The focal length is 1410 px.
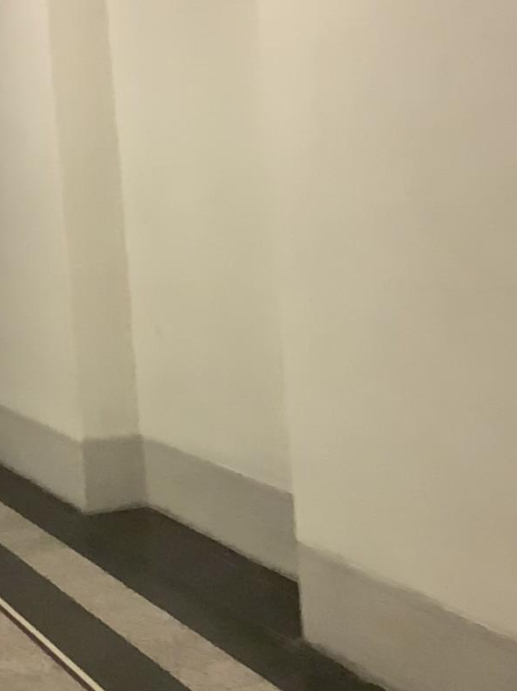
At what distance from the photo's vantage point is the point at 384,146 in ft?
11.3

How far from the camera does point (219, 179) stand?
4.96 metres

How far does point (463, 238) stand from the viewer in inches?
126

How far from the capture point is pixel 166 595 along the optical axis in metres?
4.60

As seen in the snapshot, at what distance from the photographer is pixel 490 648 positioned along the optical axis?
331 cm

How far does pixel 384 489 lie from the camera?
3.64 m

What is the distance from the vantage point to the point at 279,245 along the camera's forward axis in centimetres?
404

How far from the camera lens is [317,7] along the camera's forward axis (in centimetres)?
363

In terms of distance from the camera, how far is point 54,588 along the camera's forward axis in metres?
4.72
